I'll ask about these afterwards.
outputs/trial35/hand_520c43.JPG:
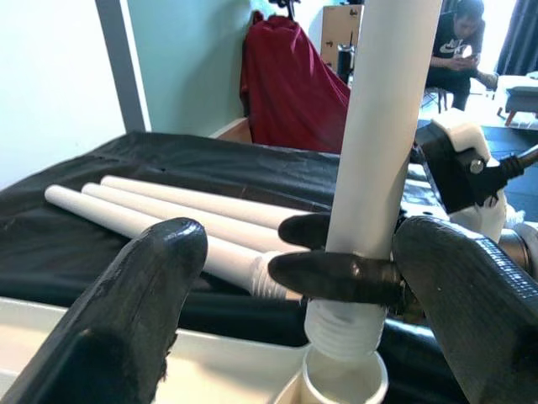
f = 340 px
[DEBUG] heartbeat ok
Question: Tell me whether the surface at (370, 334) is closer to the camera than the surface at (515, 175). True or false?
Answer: false

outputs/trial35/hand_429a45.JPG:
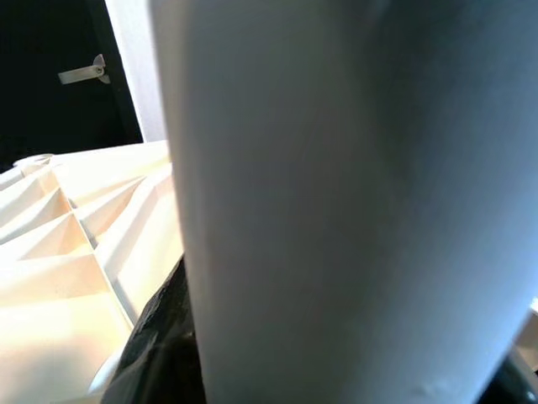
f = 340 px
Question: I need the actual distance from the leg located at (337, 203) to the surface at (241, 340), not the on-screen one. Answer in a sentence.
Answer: The 3D distance between the leg located at (337, 203) and the surface at (241, 340) comes to 3.2 cm.

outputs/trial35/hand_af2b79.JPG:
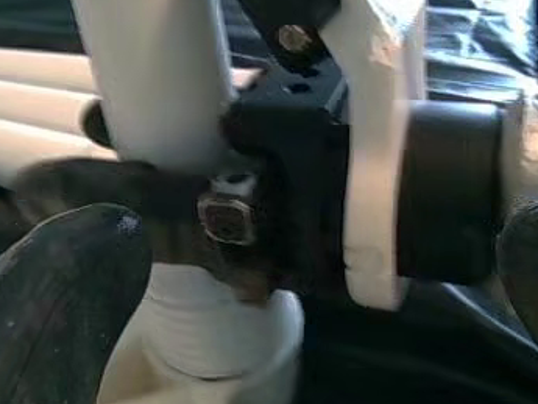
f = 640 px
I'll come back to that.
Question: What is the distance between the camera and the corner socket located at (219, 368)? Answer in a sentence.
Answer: The range from the camera to the corner socket located at (219, 368) is 20.3 cm.

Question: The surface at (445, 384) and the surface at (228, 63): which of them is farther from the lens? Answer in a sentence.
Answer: Comparing the surface at (445, 384) with the surface at (228, 63), the object at greater depth is the surface at (445, 384).

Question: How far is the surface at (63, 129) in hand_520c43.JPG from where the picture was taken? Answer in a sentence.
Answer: The surface at (63, 129) in hand_520c43.JPG is at a depth of 68.3 cm.

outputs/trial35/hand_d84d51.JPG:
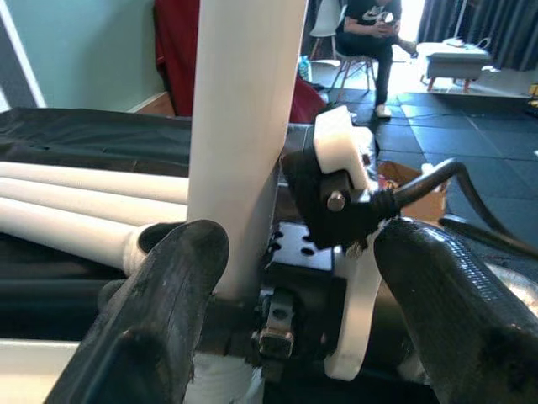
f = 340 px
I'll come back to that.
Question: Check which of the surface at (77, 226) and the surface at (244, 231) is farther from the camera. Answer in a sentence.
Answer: Given the surface at (77, 226) and the surface at (244, 231), the farther one from the lens is the surface at (77, 226).

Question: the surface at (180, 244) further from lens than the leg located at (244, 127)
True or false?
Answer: false

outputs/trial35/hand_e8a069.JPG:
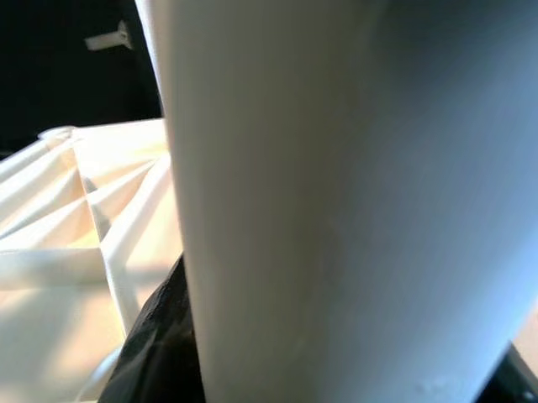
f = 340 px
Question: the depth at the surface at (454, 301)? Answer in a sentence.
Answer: The depth of the surface at (454, 301) is 4.3 cm.

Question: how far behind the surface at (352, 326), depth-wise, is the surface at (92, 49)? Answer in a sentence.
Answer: The depth gap between the surface at (352, 326) and the farther surface at (92, 49) is 73.2 cm.

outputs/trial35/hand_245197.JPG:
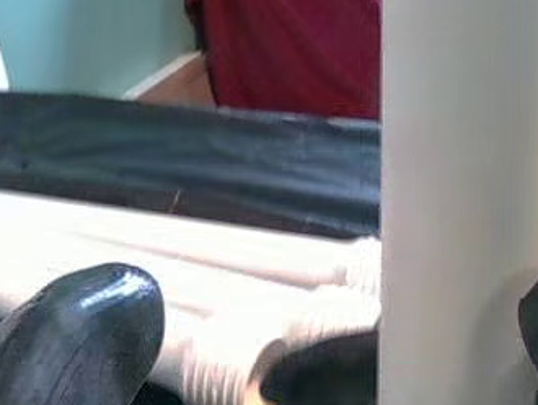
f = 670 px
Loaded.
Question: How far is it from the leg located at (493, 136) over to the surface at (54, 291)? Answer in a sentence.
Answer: The distance of the leg located at (493, 136) from the surface at (54, 291) is about 6.6 cm.

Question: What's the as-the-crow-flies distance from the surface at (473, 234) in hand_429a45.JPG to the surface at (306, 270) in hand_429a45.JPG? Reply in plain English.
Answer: Straight-line distance, the surface at (473, 234) in hand_429a45.JPG to the surface at (306, 270) in hand_429a45.JPG: 2.5 cm.

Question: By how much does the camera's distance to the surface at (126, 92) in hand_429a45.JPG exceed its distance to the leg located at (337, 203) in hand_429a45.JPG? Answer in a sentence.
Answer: Along the optical axis, the surface at (126, 92) in hand_429a45.JPG is offset behind the leg located at (337, 203) in hand_429a45.JPG by 65.3 cm.

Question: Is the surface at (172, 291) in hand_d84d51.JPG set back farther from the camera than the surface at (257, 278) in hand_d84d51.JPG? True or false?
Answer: false

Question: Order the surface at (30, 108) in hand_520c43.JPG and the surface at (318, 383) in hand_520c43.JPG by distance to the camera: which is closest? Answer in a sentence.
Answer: Between the surface at (318, 383) in hand_520c43.JPG and the surface at (30, 108) in hand_520c43.JPG, the nearer to the camera turns out to be the surface at (318, 383) in hand_520c43.JPG.

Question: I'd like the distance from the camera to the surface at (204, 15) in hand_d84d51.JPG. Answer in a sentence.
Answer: Seen from the camera, the surface at (204, 15) in hand_d84d51.JPG lies at a depth of 11.4 cm.

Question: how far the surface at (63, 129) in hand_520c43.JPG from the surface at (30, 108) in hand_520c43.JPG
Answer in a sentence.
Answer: As the crow flies, the surface at (63, 129) in hand_520c43.JPG to the surface at (30, 108) in hand_520c43.JPG is 8.0 cm.

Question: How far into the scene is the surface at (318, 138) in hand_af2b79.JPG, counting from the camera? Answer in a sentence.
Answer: The distance between the camera and the surface at (318, 138) in hand_af2b79.JPG comes out to 14.6 cm.

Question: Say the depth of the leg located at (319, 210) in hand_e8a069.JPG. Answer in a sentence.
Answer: The leg located at (319, 210) in hand_e8a069.JPG is at a depth of 4.0 cm.

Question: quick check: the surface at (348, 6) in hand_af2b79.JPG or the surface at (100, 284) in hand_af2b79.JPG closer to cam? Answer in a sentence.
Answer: Depth-wise, of the surface at (348, 6) in hand_af2b79.JPG and the surface at (100, 284) in hand_af2b79.JPG, the nearer is the surface at (100, 284) in hand_af2b79.JPG.

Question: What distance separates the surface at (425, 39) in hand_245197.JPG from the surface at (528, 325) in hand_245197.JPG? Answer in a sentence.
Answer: The 3D distance between the surface at (425, 39) in hand_245197.JPG and the surface at (528, 325) in hand_245197.JPG comes to 4.6 cm.

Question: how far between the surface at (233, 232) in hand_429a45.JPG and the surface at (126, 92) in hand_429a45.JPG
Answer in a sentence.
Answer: The straight-line distance between the surface at (233, 232) in hand_429a45.JPG and the surface at (126, 92) in hand_429a45.JPG is 74.4 cm.

